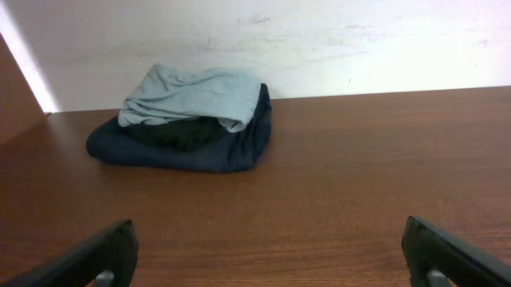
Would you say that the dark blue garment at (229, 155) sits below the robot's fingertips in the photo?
No.

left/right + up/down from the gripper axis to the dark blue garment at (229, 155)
6.1 cm left; 12.9 cm down.

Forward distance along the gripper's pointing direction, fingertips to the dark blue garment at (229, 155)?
27.3 cm.

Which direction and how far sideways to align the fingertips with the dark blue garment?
6.1 cm left.

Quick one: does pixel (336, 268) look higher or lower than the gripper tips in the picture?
Lower.

